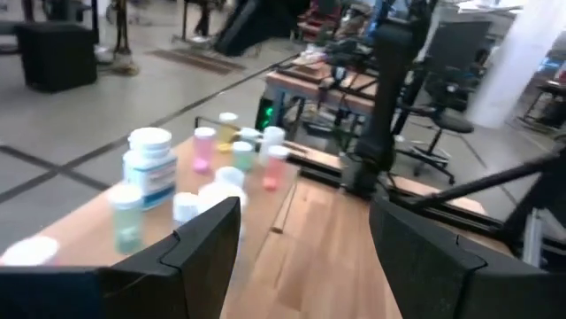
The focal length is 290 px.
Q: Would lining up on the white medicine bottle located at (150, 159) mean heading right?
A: no
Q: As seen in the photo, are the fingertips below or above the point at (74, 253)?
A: above
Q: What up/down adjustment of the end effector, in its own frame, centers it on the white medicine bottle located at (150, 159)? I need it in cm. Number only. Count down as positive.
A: 4.5
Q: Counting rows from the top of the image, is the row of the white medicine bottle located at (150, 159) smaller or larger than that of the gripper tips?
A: smaller
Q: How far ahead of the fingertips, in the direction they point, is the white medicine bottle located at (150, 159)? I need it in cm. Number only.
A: 19.0
